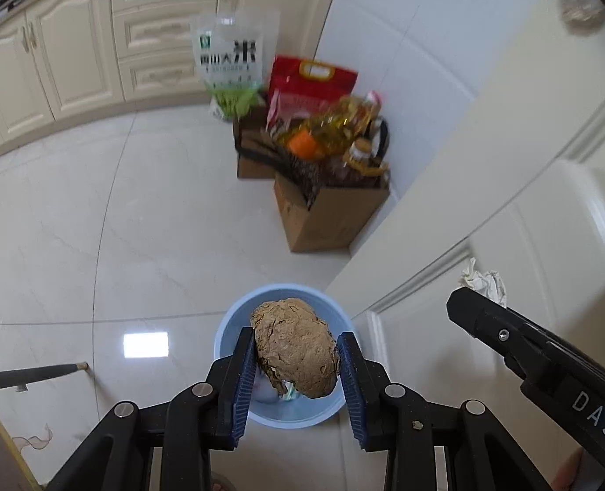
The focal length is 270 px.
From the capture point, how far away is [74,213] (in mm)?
750

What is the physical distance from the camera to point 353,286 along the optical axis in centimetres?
56.6

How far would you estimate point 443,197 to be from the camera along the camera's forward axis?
1.014 feet

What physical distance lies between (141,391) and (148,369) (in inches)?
2.52

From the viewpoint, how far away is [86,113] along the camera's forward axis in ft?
3.109

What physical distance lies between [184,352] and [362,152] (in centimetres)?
67.1

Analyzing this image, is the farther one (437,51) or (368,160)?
(368,160)

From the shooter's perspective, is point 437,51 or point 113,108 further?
point 113,108

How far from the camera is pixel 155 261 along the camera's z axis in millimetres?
737

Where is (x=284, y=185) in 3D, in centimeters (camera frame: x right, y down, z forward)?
(-4.6, -16.1, 73.5)

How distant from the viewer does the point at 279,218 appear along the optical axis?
903mm

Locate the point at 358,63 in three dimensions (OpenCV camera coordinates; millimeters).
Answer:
(168, -550, 696)

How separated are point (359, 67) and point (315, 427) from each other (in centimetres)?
99.9

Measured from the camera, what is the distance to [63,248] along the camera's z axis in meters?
0.678

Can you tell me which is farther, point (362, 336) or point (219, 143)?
point (219, 143)

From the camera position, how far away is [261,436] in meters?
0.554

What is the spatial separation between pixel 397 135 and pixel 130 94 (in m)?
1.177

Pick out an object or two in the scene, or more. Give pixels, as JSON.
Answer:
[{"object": "blue plastic bin", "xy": [225, 349]}]
